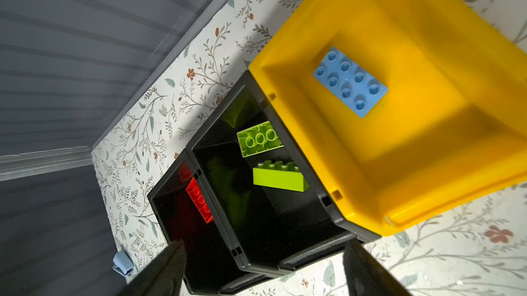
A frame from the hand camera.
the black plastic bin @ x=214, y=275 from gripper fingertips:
25 cm
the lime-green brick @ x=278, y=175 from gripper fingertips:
13 cm
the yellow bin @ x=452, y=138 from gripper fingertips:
18 cm
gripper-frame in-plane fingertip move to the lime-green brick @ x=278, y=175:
right by 1 cm, down by 5 cm
